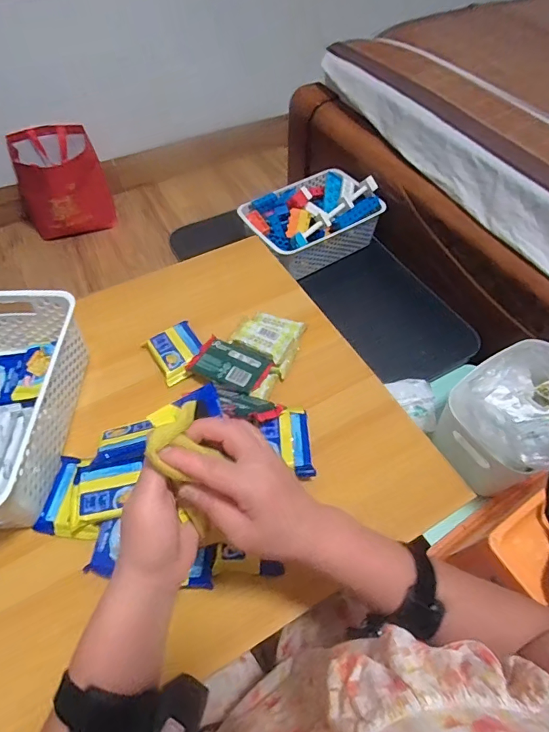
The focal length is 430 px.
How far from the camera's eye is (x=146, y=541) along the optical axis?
1.091ft

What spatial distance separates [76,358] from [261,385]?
26.4cm

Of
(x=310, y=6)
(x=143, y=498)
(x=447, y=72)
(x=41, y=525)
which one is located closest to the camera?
(x=143, y=498)

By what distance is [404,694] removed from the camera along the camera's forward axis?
10.19 inches

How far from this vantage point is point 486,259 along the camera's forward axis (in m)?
0.859

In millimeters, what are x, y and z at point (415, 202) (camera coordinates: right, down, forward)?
(323, -374, 980)

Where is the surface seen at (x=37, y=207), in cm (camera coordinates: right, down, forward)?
(-84.2, -56.5, 152.6)

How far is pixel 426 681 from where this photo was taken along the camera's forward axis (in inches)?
10.48

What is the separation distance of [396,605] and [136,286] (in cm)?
63.9

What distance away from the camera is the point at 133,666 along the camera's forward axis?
30.8cm

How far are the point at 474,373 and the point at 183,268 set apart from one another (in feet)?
1.747

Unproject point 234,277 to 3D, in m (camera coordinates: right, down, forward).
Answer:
(-0.073, -0.162, 0.789)

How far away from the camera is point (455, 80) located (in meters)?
0.994

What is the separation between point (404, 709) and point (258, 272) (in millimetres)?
657

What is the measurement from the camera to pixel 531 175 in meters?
0.798

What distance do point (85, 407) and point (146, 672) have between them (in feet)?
1.271

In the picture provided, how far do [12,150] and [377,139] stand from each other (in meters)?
1.239

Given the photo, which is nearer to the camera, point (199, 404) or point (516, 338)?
point (199, 404)

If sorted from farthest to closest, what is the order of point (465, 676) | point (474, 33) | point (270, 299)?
point (474, 33) → point (270, 299) → point (465, 676)

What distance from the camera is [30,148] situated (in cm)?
150.0

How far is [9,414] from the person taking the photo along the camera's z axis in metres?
0.509

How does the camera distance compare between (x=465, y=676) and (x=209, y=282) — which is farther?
(x=209, y=282)

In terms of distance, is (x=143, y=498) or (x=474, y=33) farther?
(x=474, y=33)
